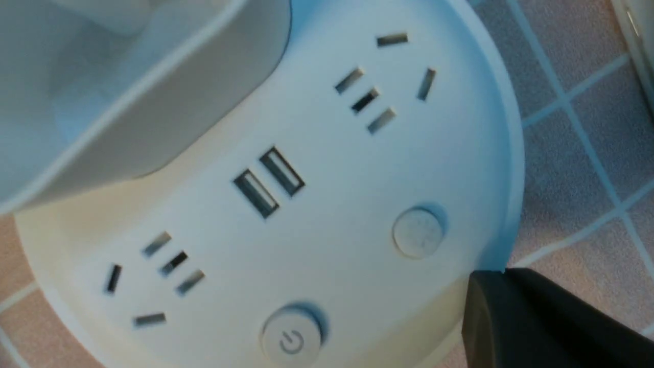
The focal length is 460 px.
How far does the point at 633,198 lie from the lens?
5.72 inches

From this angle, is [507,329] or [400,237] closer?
[507,329]

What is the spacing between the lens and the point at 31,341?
0.472ft

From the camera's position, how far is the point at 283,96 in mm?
107

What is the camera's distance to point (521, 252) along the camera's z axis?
0.146 m

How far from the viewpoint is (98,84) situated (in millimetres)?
111

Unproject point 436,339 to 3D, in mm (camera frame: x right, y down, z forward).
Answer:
(28, 39, 120)

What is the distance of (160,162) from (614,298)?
0.471ft

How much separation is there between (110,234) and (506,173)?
0.321 ft

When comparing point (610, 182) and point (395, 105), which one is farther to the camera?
point (610, 182)

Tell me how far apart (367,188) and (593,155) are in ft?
0.262

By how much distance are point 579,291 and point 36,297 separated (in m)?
0.170

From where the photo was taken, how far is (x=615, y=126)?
142mm

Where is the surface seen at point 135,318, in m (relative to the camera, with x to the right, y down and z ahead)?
(-0.047, 0.031, 0.113)

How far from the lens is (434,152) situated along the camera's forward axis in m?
0.111

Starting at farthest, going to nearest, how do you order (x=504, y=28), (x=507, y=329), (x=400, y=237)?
(x=504, y=28), (x=400, y=237), (x=507, y=329)

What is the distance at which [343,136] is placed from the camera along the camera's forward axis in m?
0.109

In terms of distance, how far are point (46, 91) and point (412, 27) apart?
0.285 feet

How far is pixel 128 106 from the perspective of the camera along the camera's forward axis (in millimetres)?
58

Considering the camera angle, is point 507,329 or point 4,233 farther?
point 4,233

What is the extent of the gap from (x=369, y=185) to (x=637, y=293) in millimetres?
104

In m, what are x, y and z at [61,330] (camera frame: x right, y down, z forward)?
(-0.083, 0.044, 0.144)

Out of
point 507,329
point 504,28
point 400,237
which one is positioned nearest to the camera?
point 507,329
